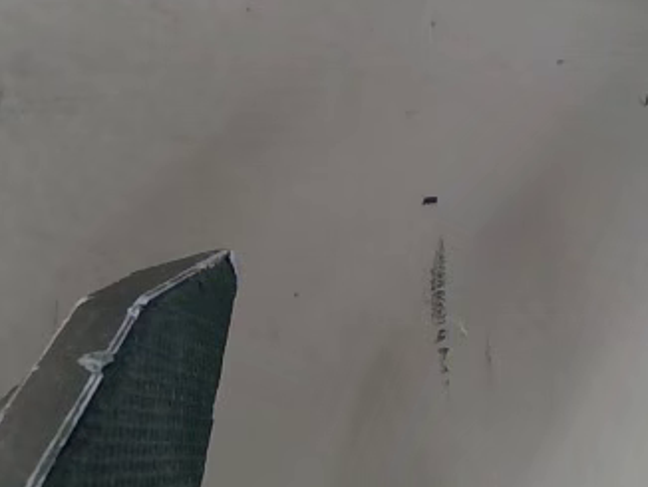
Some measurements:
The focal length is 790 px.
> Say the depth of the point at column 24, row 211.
about 15.5 centimeters
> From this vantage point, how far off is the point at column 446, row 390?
about 13.6 centimeters
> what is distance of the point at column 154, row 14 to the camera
about 17.8 centimeters
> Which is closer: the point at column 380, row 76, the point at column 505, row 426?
the point at column 505, row 426
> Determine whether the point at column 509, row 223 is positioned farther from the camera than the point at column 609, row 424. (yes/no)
yes
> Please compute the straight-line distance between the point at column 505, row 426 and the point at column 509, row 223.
about 4.0 centimeters
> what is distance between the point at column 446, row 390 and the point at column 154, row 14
about 10.5 centimeters
